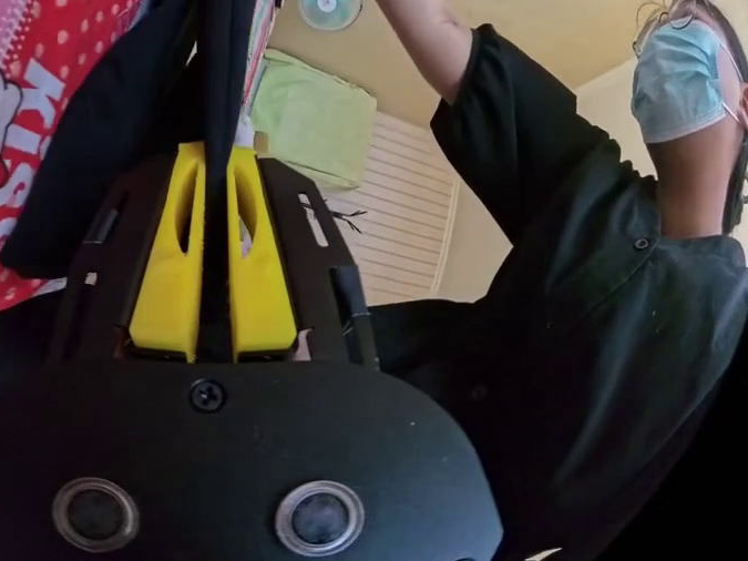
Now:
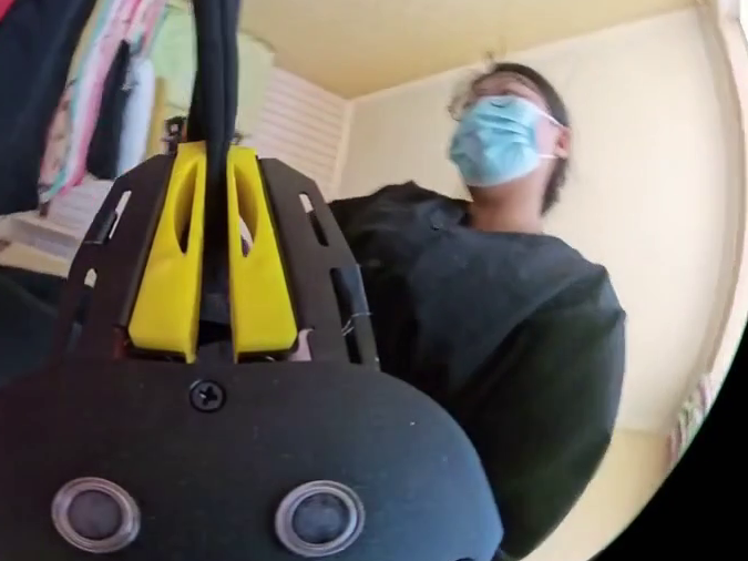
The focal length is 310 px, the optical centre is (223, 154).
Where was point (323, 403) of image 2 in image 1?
on the gripper
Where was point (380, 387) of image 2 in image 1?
on the gripper
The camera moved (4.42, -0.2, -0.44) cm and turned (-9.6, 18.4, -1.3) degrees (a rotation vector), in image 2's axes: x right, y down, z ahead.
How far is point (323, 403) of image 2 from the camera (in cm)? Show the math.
Match in image 1: it moves with the camera, so can't triangulate
Depth ~ 4.4 cm
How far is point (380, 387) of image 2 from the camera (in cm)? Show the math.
Match in image 1: it moves with the camera, so can't triangulate
Depth ~ 4.5 cm
